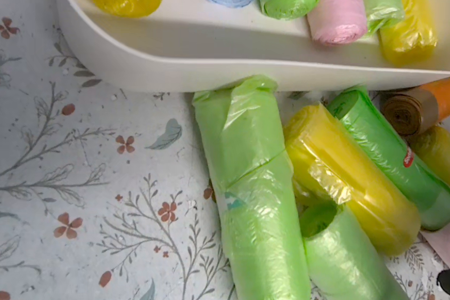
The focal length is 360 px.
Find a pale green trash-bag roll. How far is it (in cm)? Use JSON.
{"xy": [238, 114], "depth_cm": 23.5}
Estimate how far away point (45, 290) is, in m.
0.193
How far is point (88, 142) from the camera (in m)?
0.220
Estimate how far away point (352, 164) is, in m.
0.268
